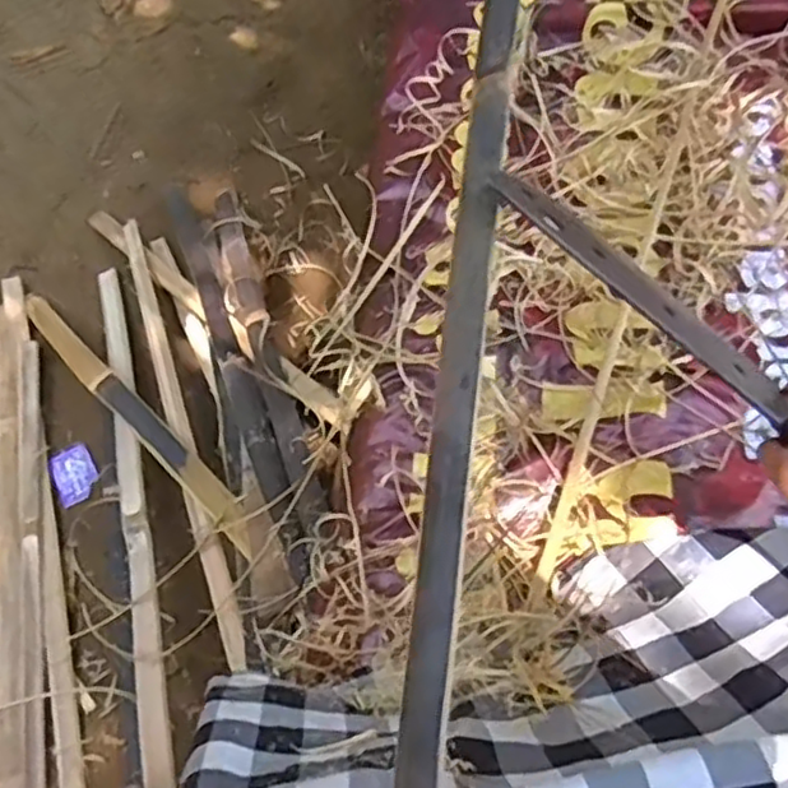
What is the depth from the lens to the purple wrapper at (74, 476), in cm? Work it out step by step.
Edge pixels: (62, 450), (83, 501)
True size across the view ≈ 8.0 cm
Apparent size = √((83 - 62)² + (501 - 450)²) = 55 px
Focal length ≈ 810 px
Depth = focal length · true size / apparent size = 810 · 8.0 / 55 = 117.8 cm
